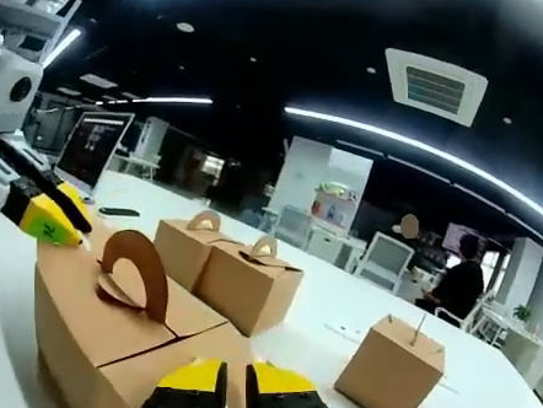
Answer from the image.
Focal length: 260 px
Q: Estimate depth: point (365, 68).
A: about 2.35 meters
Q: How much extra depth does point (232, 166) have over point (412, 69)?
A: about 2.90 meters
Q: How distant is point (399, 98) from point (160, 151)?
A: about 4.46 meters
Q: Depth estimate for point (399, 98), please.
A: about 2.40 meters
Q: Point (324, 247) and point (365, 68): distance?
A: about 2.12 meters
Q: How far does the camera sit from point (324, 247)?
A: about 3.07 meters
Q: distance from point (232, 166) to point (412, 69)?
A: about 3.54 meters
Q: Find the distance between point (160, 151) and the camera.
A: about 4.96 meters
